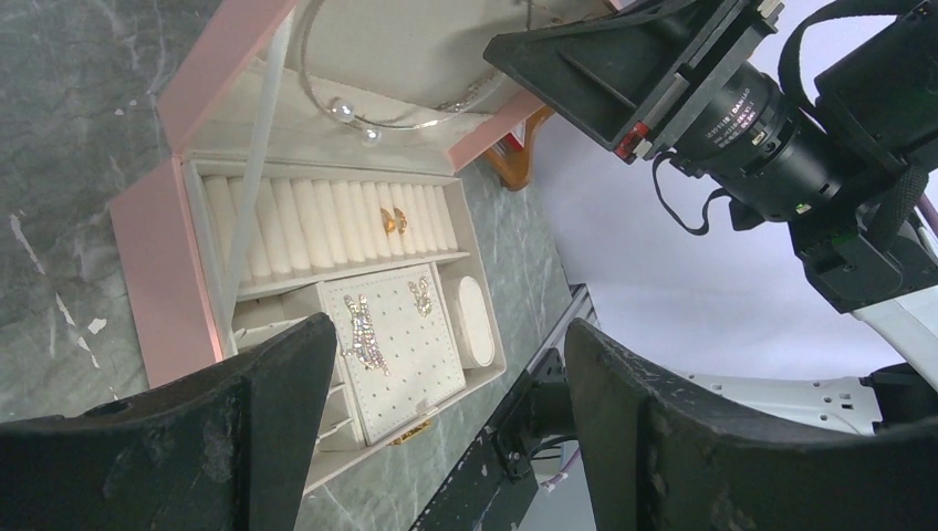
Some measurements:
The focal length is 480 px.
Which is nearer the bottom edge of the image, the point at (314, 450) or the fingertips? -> the point at (314, 450)
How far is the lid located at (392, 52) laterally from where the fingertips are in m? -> left 0.033
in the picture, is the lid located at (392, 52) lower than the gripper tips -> no
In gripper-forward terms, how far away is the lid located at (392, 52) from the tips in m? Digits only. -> 0.150
